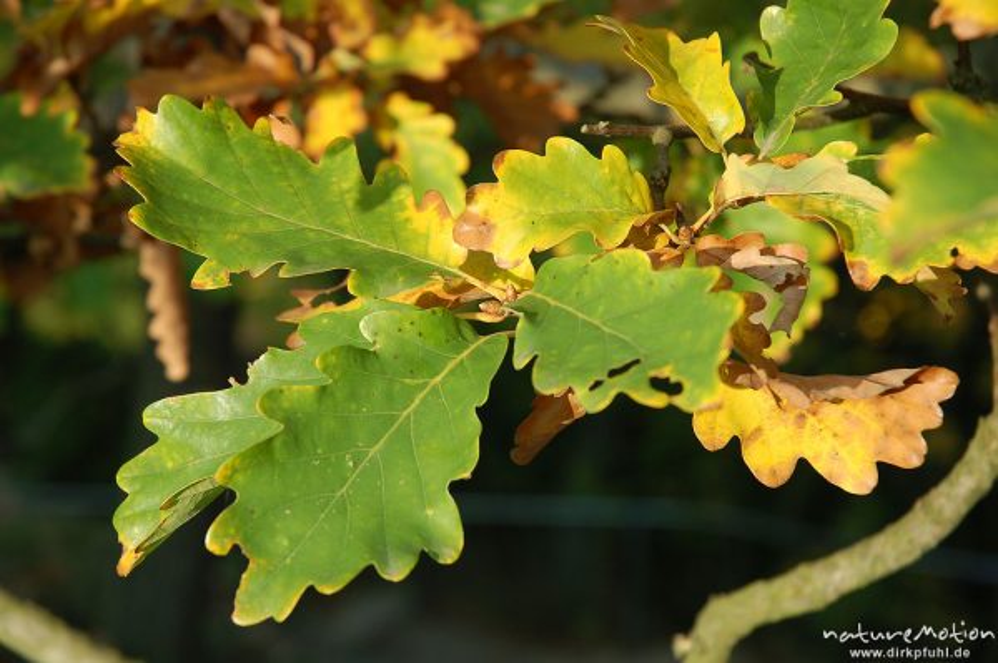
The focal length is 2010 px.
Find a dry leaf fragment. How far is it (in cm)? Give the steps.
Location: (827, 422)
Edge pixels: (694, 426), (940, 416)
Size in pixels = sqrt((940 - 694)^2 + (426 - 416)^2) = 246 px
Actual size: about 6.6 cm
Distance from the camera = focal length * actual size / size in pixels = 2010 * 6.6 / 246 = 53.9 cm
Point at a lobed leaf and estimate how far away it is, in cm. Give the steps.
Location: (278, 203)
Edge pixels: (118, 150), (461, 260)
Size in pixels = sqrt((461 - 118)^2 + (260 - 150)^2) = 360 px
Actual size: about 9.7 cm
Distance from the camera = focal length * actual size / size in pixels = 2010 * 9.7 / 360 = 54.2 cm
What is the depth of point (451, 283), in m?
0.550
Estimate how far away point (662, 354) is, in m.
0.473
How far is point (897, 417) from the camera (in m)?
0.533
